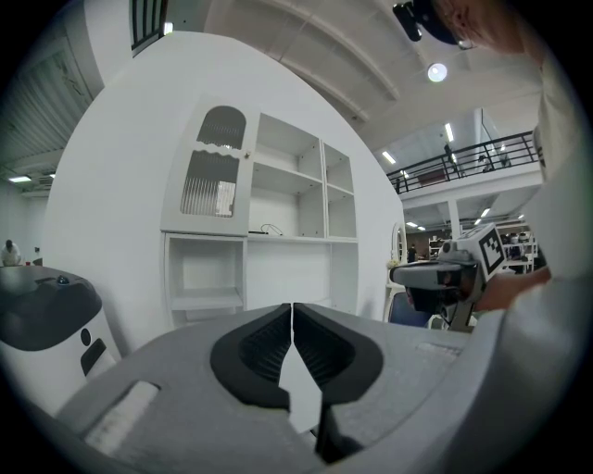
Query: I want to know how far the spot at pixel (398, 138) is from the camera.
Result: 3.47 meters.
Query: How much distance separates the camera from the spot at pixel (260, 219)?
Result: 0.79 meters.
Query: In terms of distance to the camera, which is greater: the spot at pixel (382, 263) or the spot at pixel (316, 139)?
Result: The spot at pixel (382, 263).
Query: Estimate the camera's range to the spot at pixel (334, 247).
Result: 1.02 meters.
Query: Find the distance between the spot at pixel (380, 171) and the camera.
Result: 1.78 meters.
Query: How far back from the lens is the spot at pixel (371, 290)?
Result: 1.34 meters.
Query: Using depth, how far is the spot at pixel (334, 247) from the spot at pixel (398, 138)?
Result: 5.23 meters.
Query: Between the spot at pixel (380, 171) and the spot at pixel (371, 290), how far is it?
Result: 1.66 meters.
